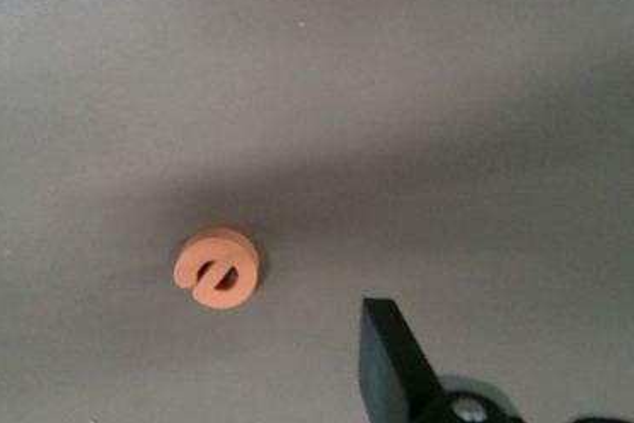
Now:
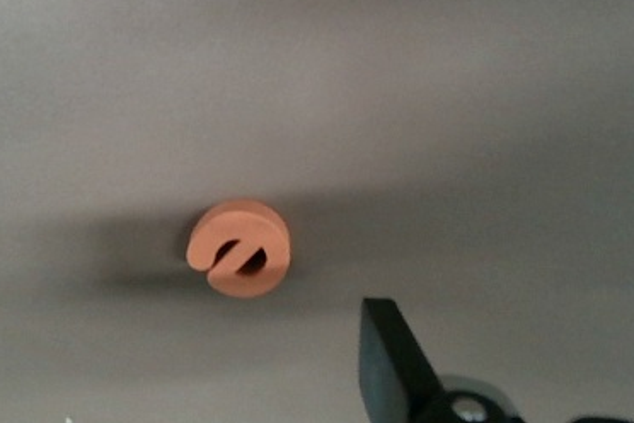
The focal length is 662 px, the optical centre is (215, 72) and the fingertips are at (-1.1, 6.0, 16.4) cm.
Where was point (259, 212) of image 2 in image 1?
[232, 238]
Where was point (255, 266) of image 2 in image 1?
[230, 282]
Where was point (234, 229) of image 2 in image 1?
[210, 253]
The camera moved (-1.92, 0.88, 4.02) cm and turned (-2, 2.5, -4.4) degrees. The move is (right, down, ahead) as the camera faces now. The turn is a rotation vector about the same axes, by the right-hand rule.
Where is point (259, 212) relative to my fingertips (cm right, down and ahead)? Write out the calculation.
In image 1: (232, 238)
Lens distortion: small
Corrected for the turn = (232, 238) rotated by (2, -2.5, 4.4) degrees = (191, 213)
Parallax in x = 191 - 259 = -68 px
Pixels from centre = 191 - 215 = -24 px
Depth = (focal length * move right - pixels from centre * move ahead) / parallax = (662 * (-1.92) - (-24) * 4.02) / (-68) = (-1271.04 - (-96.48)) / (-68) = -1174.56 / (-68) = 17.3 cm
Right of the camera = (x - centre x) * depth / focal length = (259 - 215) * 17.3 / 662 = 1.1 cm
Down from the camera = (y - centre y) * depth / focal length = (212 - 72) * 17.3 / 662 = 3.7 cm
From the fingertips = (right, down, depth) - fingertips = (1.1, 3.7, 17.3) - (-1.1, 6.0, 16.4) = (2.2, -2.3, 0.9) cm
Between the fingers? no
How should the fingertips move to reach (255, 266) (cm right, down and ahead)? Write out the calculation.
In image 1: (230, 282)
Lens distortion: small
Corrected for the turn = (230, 282) rotated by (2, -2.5, 4.4) degrees = (186, 256)
Parallax in x = 186 - 255 = -69 px
Pixels from centre = 186 - 215 = -29 px
Depth = (focal length * move right - pixels from centre * move ahead) / parallax = (662 * (-1.92) - (-29) * 4.02) / (-69) = (-1271.04 - (-116.58)) / (-69) = -1154.46 / (-69) = 16.7 cm
Right of the camera = (x - centre x) * depth / focal length = (255 - 215) * 16.7 / 662 = 1.0 cm
Down from the camera = (y - centre y) * depth / focal length = (266 - 72) * 16.7 / 662 = 4.9 cm
From the fingertips = (right, down, depth) - fingertips = (1.0, 4.9, 16.7) - (-1.1, 6.0, 16.4) = (2.1, -1.1, 0.3) cm
Between the fingers? maybe
